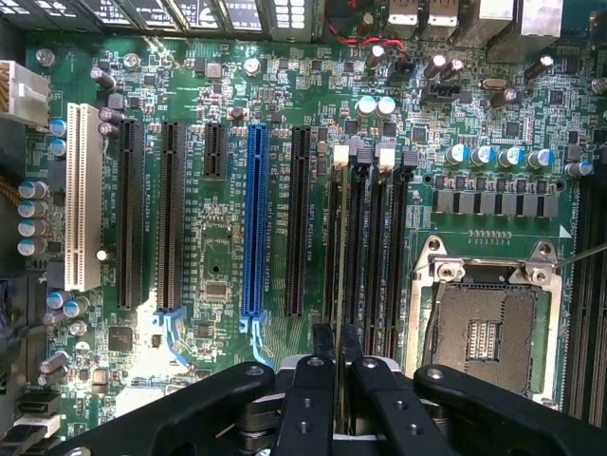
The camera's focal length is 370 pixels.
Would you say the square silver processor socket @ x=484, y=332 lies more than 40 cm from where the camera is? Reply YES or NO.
NO
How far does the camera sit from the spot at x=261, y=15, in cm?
16.0 cm
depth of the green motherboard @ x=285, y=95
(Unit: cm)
18.0 cm
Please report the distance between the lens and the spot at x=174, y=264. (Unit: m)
0.175 m
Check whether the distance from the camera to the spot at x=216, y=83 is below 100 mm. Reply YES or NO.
NO
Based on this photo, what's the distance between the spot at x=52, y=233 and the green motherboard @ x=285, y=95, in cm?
13.2 cm
